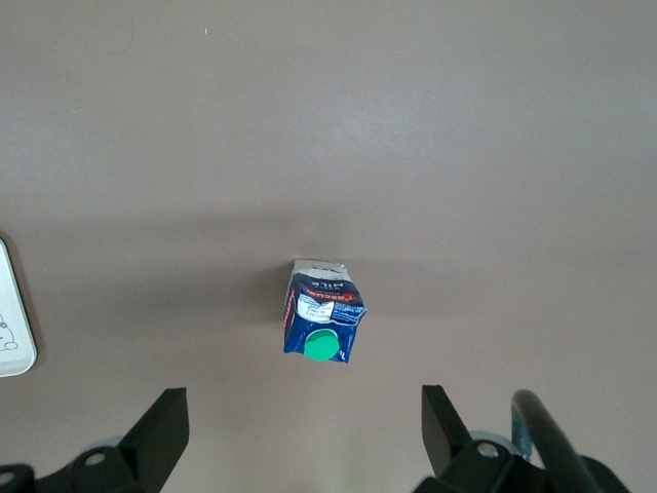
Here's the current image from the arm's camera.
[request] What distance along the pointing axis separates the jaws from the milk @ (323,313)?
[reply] Roughly 21.5 cm
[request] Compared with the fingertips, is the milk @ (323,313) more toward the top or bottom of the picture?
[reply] Top
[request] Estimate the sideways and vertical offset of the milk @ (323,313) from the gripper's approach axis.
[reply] 0.6 cm to the right; 2.8 cm down
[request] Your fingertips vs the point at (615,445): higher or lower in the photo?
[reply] Higher
